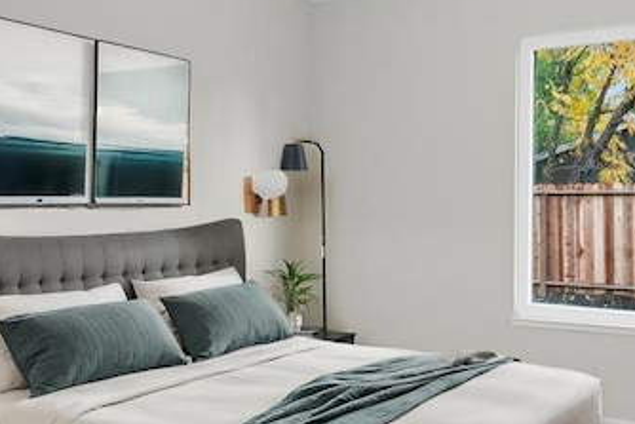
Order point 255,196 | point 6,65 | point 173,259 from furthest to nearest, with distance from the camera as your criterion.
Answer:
point 255,196, point 173,259, point 6,65

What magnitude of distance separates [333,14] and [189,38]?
1331 millimetres

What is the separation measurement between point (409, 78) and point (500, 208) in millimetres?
1077

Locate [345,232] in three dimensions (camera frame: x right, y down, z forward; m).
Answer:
(0.20, 0.15, 5.47)

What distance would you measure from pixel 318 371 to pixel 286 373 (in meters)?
0.15

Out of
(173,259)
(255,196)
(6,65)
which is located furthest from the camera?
(255,196)

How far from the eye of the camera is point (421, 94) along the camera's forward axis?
5145 mm

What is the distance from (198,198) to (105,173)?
0.71 metres

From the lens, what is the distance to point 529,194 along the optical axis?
15.9 feet

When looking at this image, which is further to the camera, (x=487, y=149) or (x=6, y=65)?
(x=487, y=149)

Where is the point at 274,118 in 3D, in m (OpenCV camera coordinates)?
(-0.28, -0.63, 5.30)

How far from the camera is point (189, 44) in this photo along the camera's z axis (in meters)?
4.61

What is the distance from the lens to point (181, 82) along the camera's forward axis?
454 cm

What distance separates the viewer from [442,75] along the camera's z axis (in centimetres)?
506

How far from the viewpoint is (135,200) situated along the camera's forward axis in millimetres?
4267

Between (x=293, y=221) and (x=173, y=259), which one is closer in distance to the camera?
(x=173, y=259)

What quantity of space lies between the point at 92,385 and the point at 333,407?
3.48 ft

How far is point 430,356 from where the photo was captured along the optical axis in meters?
3.60

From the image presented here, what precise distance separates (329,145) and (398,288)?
1.13m

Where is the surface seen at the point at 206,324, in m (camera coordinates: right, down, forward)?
(-0.54, 0.54, 3.81)

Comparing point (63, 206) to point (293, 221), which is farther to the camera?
point (293, 221)

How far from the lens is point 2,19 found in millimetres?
3609

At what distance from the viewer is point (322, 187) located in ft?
18.2
